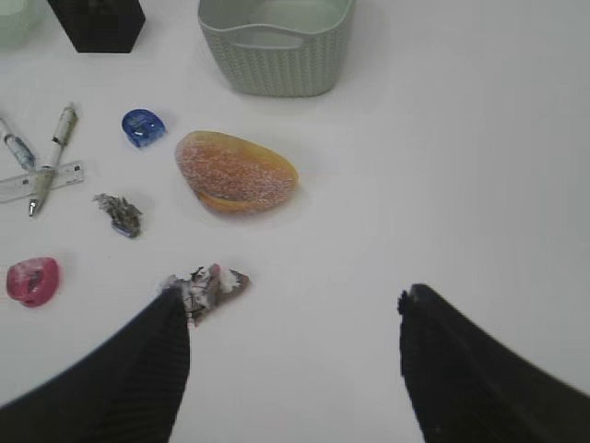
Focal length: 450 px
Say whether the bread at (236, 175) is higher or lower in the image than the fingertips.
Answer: The bread at (236, 175) is higher in the image.
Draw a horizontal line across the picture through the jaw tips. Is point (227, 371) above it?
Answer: Nope.
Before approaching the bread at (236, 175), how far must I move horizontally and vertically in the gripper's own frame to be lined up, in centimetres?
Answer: Go 4.2 centimetres to the left and 6.0 centimetres down.
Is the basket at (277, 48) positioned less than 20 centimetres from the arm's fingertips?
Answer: nope
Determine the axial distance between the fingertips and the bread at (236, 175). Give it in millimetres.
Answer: 252 millimetres forward.
